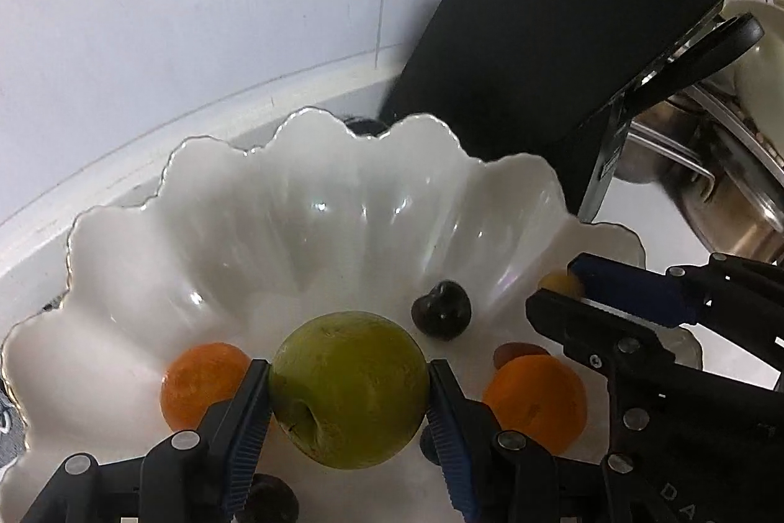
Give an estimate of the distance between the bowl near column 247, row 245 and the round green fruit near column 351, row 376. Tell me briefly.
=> approx 11.2 cm
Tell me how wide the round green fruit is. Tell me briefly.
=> Around 4.5 cm across.
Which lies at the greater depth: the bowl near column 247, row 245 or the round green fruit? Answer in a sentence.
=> The bowl is the more distant one.
